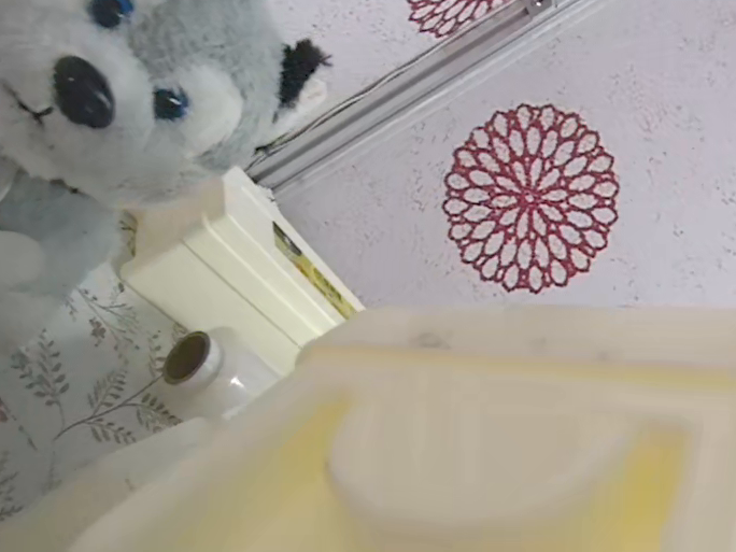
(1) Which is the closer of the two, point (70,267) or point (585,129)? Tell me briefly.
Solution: Going with point (70,267).
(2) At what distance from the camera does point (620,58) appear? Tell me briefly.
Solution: About 0.829 m.
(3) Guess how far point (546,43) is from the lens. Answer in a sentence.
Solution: It's roughly 0.864 m from the lens.
